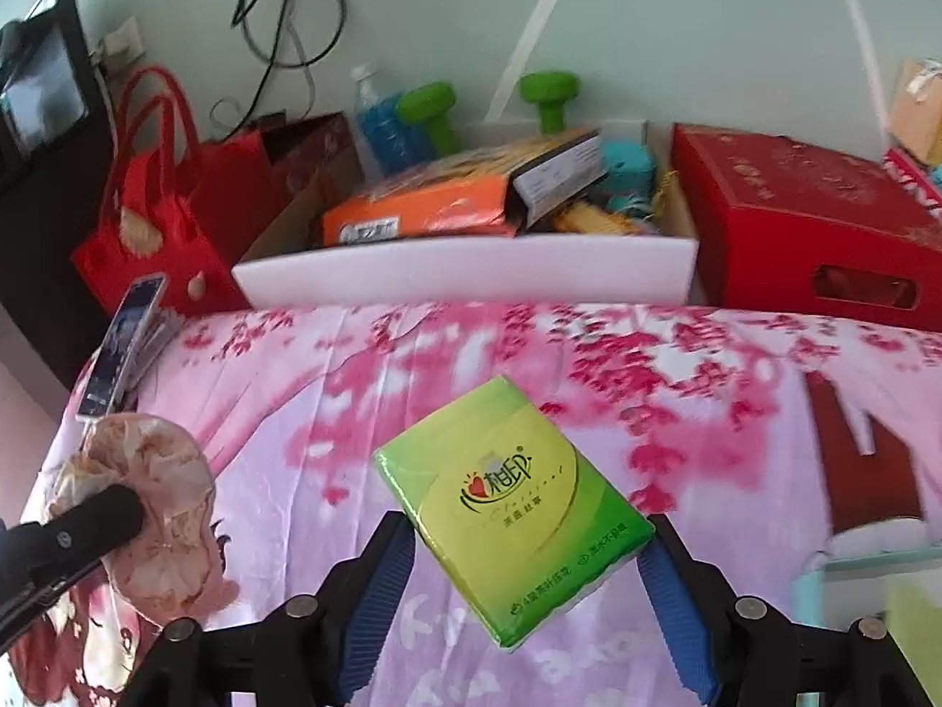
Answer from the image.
(1) Which side of the green tissue pack is the white tray at pixel column 868, row 580 on in the image, left or right?
Solution: right
(2) to bring the green tissue pack to the white tray at pixel column 868, row 580, closer to camera or farther from camera?
Solution: farther
(3) Is the green tissue pack thinner than 60 millimetres across?
Solution: yes
